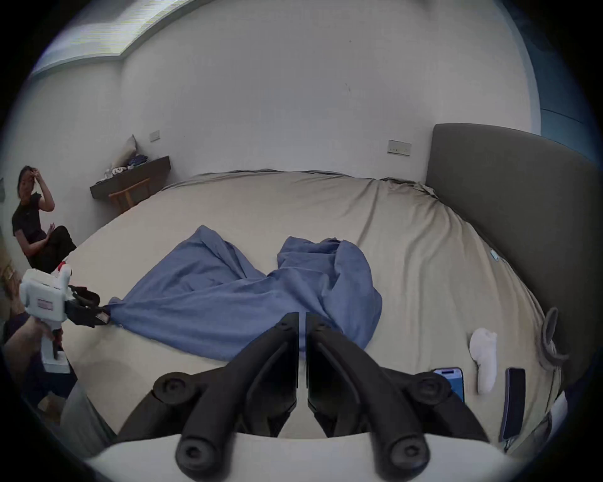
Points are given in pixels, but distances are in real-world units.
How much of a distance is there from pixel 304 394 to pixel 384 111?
1.426m

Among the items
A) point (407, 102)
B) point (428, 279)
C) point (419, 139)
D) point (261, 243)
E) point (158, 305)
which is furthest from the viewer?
point (419, 139)

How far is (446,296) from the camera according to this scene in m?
0.304

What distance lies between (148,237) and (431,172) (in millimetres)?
1630

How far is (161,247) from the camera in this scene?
460 millimetres

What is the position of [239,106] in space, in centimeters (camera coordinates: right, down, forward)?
(-46.0, -100.9, 103.2)

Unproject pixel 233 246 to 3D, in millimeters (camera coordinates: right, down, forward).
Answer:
(-177, 12, 446)

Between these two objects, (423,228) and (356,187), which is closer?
(423,228)

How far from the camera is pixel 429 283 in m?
0.342

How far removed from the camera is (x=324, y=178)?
3.634ft

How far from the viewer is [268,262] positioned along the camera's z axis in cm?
41.5

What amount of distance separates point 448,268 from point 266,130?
1329mm

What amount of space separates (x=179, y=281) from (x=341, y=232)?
0.462 meters

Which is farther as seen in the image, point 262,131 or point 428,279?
point 262,131

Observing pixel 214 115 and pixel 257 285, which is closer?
pixel 257 285

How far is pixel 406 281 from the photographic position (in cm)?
35.4

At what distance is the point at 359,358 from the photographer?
6.2 cm

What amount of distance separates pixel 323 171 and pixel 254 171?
0.525 metres

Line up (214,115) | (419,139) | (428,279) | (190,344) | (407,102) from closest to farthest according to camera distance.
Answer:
(190,344)
(428,279)
(407,102)
(419,139)
(214,115)

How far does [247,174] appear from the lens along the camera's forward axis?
1.204 metres

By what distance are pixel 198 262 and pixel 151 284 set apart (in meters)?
0.140

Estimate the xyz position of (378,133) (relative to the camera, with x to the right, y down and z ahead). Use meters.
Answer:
(0.529, -0.747, 1.013)

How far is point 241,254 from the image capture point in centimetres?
43.3
